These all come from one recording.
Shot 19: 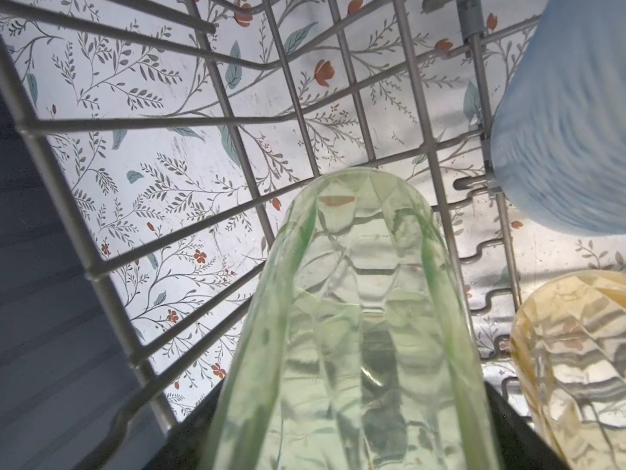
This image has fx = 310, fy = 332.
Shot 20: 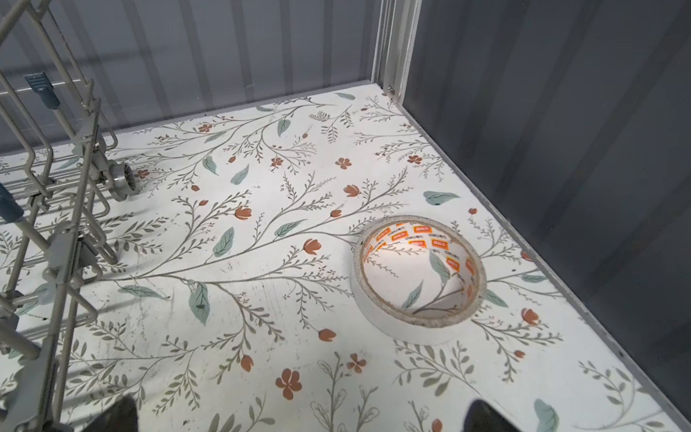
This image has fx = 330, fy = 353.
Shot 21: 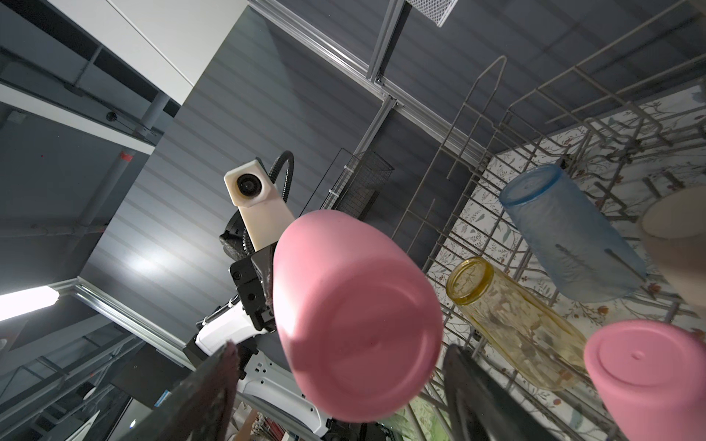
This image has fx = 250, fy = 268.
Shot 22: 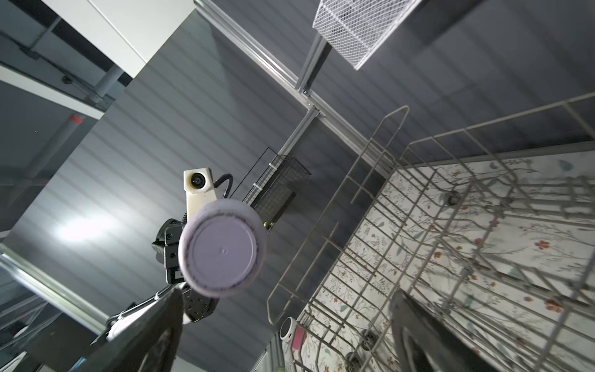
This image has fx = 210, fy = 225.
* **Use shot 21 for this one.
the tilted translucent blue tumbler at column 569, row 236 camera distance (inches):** 10
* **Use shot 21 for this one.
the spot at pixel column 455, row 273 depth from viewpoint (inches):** 13
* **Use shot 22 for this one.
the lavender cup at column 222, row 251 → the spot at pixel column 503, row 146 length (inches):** 25
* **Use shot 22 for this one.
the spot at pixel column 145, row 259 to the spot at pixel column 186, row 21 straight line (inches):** 32
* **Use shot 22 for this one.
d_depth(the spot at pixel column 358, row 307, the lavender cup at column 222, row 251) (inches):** 16
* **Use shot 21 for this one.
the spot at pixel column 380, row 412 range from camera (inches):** 4
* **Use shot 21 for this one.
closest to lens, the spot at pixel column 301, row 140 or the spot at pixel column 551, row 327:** spot at pixel column 551, row 327
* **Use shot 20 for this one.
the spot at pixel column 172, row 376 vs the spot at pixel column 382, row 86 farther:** spot at pixel column 382, row 86
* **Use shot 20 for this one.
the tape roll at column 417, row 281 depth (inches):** 10
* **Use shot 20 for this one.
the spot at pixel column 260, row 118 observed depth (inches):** 16
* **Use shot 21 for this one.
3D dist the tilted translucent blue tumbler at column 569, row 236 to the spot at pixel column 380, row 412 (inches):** 12
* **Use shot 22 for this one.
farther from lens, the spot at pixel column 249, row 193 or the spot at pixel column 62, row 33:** spot at pixel column 62, row 33
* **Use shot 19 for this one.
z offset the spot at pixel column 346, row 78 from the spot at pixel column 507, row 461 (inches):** 5
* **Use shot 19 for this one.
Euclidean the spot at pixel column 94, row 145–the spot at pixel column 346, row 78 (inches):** 11
